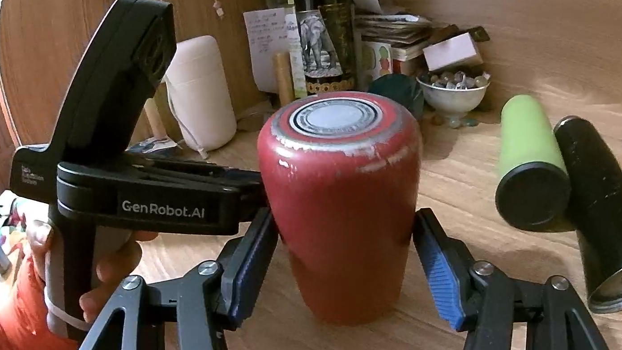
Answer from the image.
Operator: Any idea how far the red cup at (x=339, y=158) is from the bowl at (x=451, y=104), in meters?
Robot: 0.311
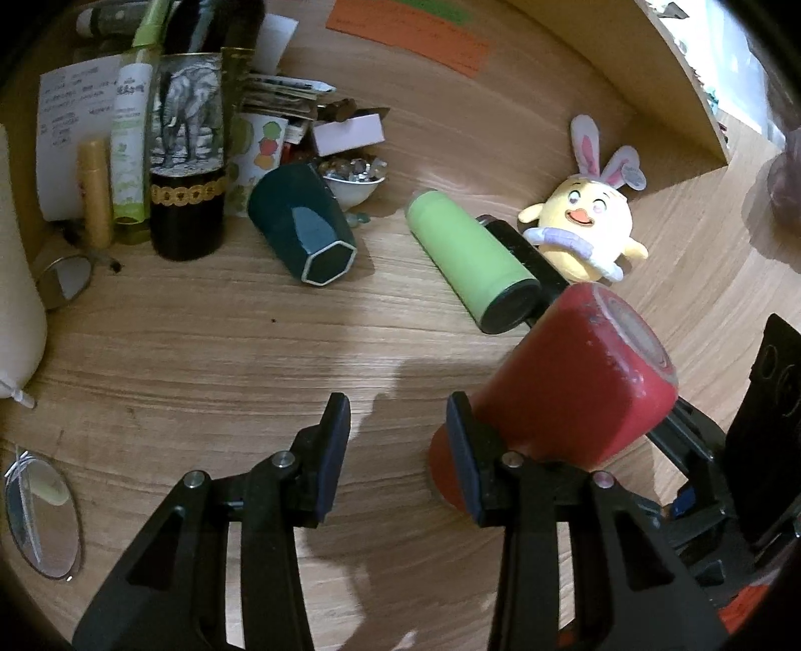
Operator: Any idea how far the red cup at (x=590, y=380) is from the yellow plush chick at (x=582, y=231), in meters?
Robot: 0.401
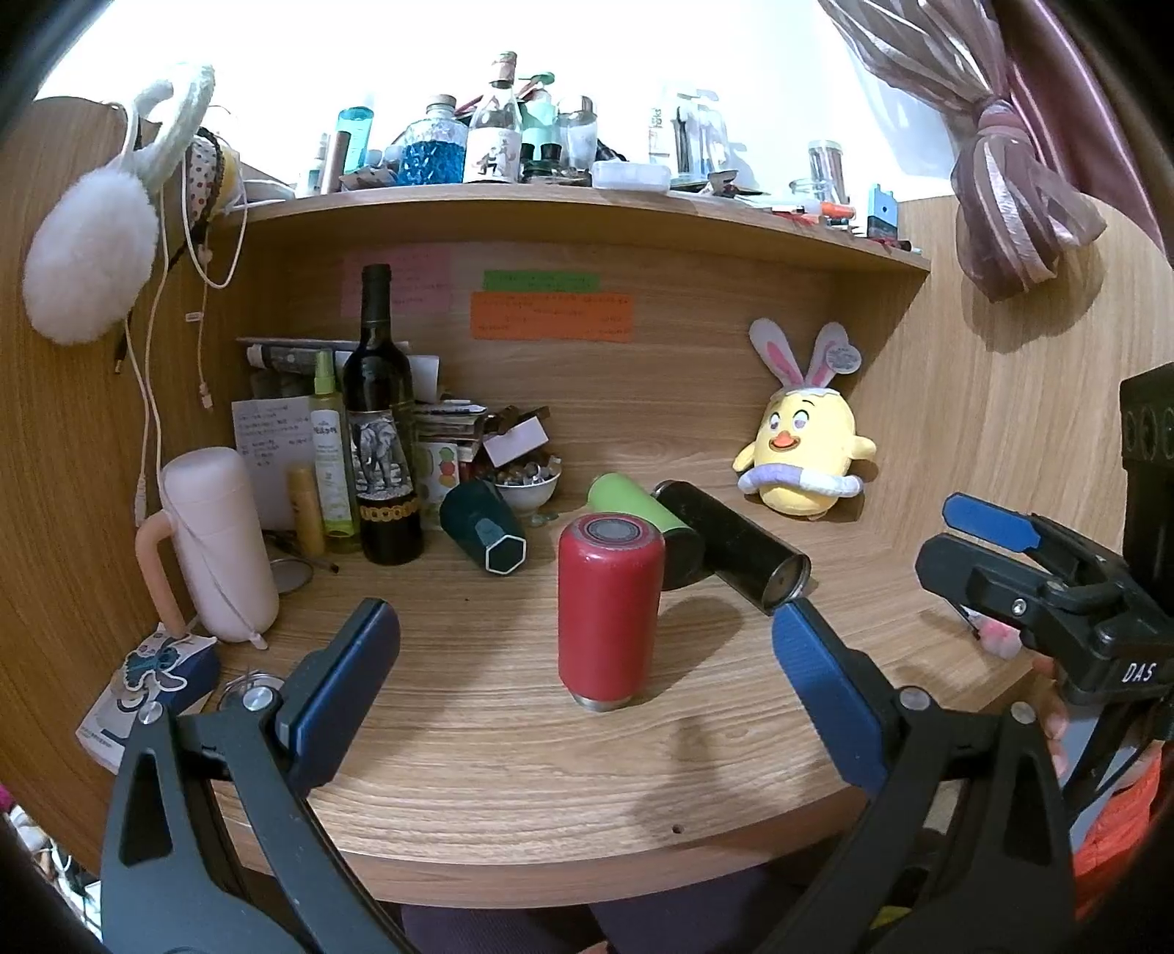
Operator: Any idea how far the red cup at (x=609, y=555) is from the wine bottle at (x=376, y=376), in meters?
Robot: 0.281
